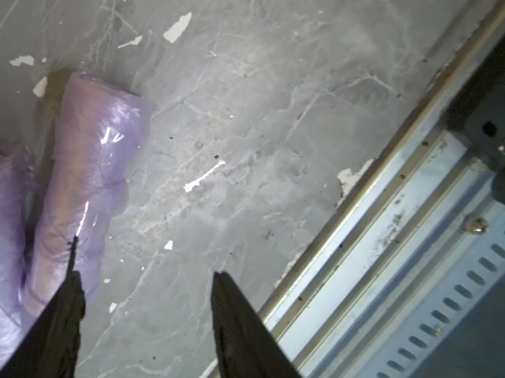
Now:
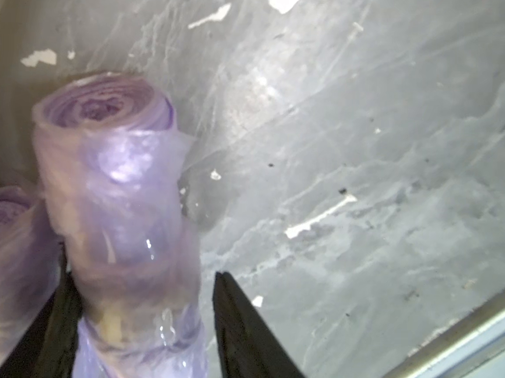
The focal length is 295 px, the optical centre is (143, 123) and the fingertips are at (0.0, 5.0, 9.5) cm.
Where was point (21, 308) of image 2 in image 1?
[0, 222]
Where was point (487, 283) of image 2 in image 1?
[312, 224]
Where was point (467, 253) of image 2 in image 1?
[296, 201]
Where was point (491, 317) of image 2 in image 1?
[318, 250]
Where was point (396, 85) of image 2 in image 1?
[237, 88]
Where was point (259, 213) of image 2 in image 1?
[166, 173]
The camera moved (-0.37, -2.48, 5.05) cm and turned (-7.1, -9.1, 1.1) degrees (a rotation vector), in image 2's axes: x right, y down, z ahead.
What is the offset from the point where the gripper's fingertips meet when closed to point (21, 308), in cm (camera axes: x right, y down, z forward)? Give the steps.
In image 1: (0, 222)
Lens distortion: small
With the camera's turn undone = (0, 222) rotated by (7.1, 9.1, -1.1) degrees = (59, 180)
Parallax in y = 180 - 308 = -128 px
Pixels from centre = 180 - 123 = 57 px
Depth = (focal length · move down - pixels from centre · move ahead) / parallax = (295 · (-2.48) - 57 · 5.05) / (-128) = (-731.6 - 287.85) / (-128) = -1019.45 / (-128) = 8.0 cm
Right of the camera ≈ -3.3 cm
Down from the camera ≈ 4.7 cm
From the fingertips = (right, down, depth) - fingertips = (-3.3, 4.7, 8.0) - (0.0, 5.0, 9.5) = (-3.3, -0.3, -1.5) cm
Between the fingers? maybe
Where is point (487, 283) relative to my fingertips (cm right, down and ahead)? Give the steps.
In image 1: (312, 224)
Lens distortion: small
With the camera's turn undone = (312, 224) rotated by (7.1, 9.1, -1.1) degrees = (375, 190)
Parallax in x = 375 - 487 = -112 px
Pixels from centre = 375 - 143 = 232 px
Depth = (focal length · move right - pixels from centre · move ahead) / parallax = (295 · (-0.37) - 232 · 5.05) / (-112) = (-109.15 - 1171.6) / (-112) = -1280.75 / (-112) = 11.4 cm
Right of the camera ≈ 13.3 cm
Down from the camera ≈ 5.8 cm
From the fingertips = (right, down, depth) - fingertips = (13.3, 5.8, 11.4) - (0.0, 5.0, 9.5) = (13.3, 0.8, 1.9) cm
Between the fingers? no
